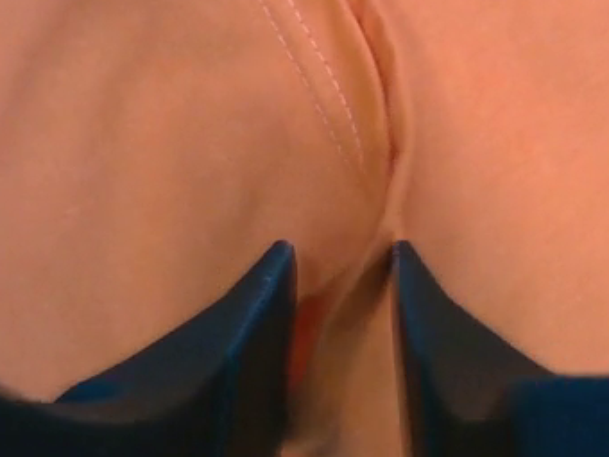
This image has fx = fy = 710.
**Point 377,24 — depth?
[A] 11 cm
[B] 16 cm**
B

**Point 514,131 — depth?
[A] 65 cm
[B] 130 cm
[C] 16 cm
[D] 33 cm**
C

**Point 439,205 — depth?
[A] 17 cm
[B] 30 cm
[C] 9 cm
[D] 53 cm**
A

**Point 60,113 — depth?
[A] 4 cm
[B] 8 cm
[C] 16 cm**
C

